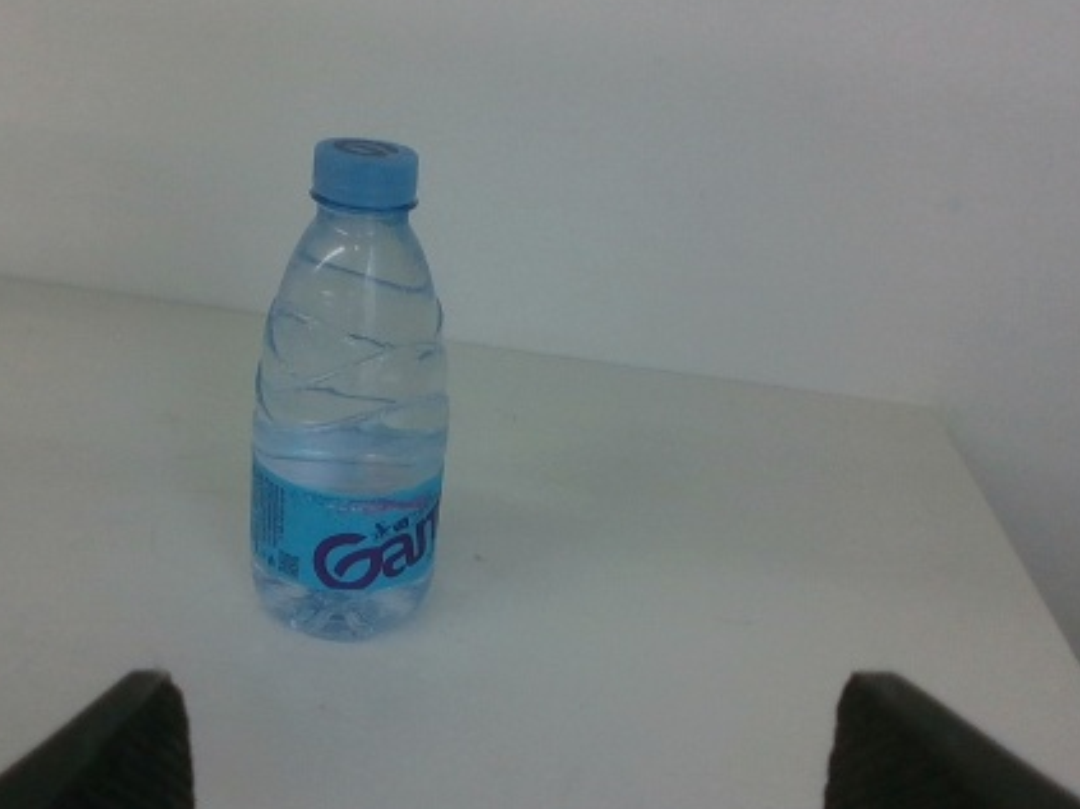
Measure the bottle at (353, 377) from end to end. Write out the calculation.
True span: about 17.0 cm
Edge pixels: (336, 639), (369, 140)
Span in pixels = sqrt((369 - 336)^2 + (639 - 140)^2) = 500 px
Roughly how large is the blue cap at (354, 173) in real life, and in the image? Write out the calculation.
True span: about 3.0 cm
Edge pixels: (315, 170), (415, 178)
Span in pixels = sqrt((415 - 315)^2 + (178 - 170)^2) = 100 px
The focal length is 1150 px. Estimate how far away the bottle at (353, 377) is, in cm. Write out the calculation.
Distance from the camera = focal length * true span / span in pixels = 1150 * 17.0 / 500 = 39.1 cm
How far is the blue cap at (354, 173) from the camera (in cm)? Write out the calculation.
Distance from the camera = focal length * true span / span in pixels = 1150 * 3.0 / 100 = 34.5 cm
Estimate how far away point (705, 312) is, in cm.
65.0
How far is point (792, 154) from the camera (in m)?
0.605
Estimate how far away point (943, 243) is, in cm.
61.8
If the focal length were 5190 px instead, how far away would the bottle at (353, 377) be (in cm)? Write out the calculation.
Distance from the camera = focal length * true span / span in pixels = 5190 * 17.0 / 500 = 176.5 cm
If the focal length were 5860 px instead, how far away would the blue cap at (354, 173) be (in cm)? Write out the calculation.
Distance from the camera = focal length * true span / span in pixels = 5860 * 3.0 / 100 = 175.8 cm
